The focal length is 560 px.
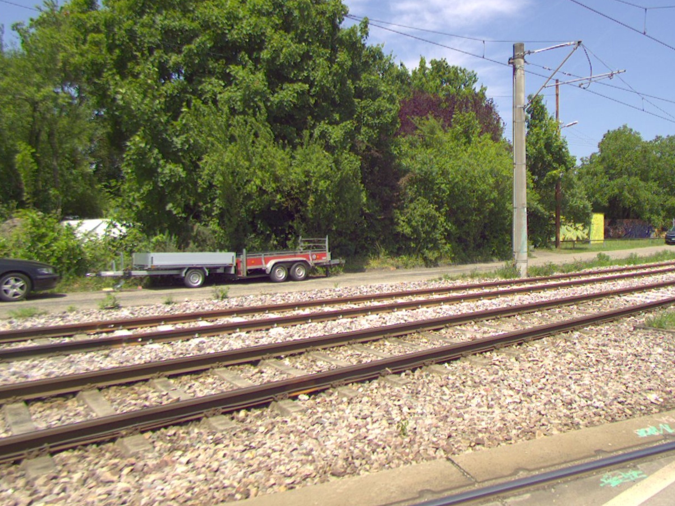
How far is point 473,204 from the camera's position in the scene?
942 inches

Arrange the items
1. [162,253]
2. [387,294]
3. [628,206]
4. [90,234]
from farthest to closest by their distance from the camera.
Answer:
[628,206] → [90,234] → [162,253] → [387,294]

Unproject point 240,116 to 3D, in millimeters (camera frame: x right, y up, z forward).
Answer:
(-2717, 3734, 15971)

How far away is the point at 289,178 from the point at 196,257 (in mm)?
3915

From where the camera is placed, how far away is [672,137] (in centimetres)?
6502

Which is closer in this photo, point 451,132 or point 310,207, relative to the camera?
point 310,207

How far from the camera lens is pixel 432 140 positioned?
2575 centimetres

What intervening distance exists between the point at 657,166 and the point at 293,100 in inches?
2485

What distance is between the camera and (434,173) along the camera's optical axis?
23.1 m

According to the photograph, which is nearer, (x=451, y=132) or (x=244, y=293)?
(x=244, y=293)

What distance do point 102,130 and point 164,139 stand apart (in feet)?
37.3

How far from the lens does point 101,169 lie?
28469mm

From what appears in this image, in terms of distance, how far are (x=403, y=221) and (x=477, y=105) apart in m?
10.7

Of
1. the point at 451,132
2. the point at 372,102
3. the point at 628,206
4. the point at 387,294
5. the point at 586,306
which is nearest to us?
the point at 586,306

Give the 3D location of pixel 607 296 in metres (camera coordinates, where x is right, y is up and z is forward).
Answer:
(5.98, -0.94, 11.90)

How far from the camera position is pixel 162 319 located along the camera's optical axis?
32.2 feet

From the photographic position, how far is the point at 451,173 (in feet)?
75.2

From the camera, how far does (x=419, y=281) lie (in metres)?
15.2

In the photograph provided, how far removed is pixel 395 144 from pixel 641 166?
174 ft

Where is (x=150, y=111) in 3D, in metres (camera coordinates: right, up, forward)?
(-5.55, 4.06, 17.03)

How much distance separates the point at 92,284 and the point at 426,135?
15.8 meters

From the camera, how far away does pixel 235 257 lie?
16188 mm
